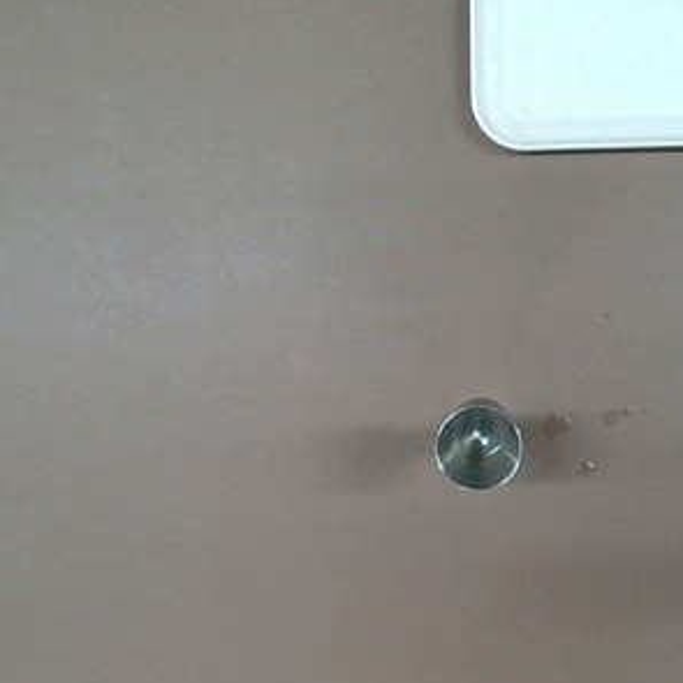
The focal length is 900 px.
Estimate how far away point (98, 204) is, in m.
0.596
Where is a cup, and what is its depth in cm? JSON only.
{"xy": [478, 443], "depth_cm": 60.4}
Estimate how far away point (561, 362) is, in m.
0.601
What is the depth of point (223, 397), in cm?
61.2
